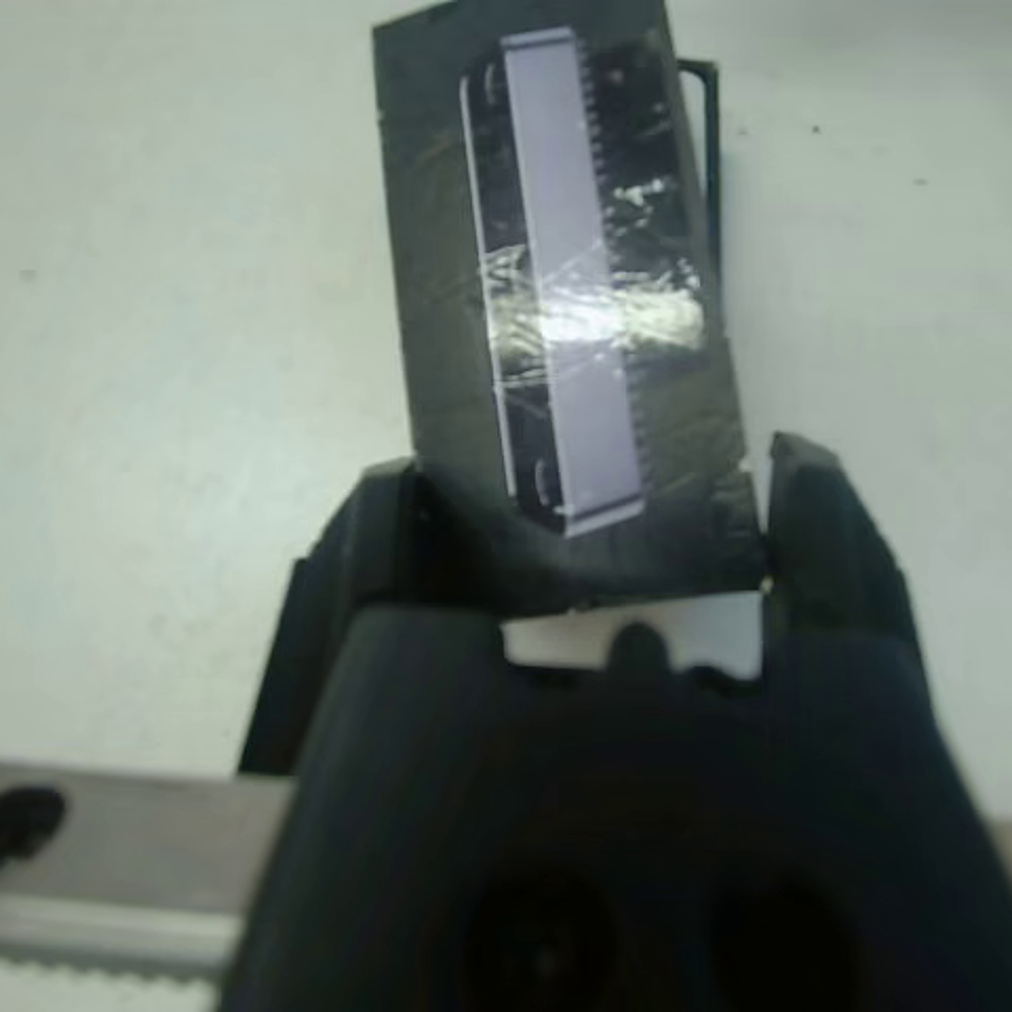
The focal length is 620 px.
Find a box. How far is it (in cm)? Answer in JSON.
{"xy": [576, 426], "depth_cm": 9.5}
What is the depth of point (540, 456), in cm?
9.5
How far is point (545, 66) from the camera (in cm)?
10.1
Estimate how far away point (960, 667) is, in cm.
13.0
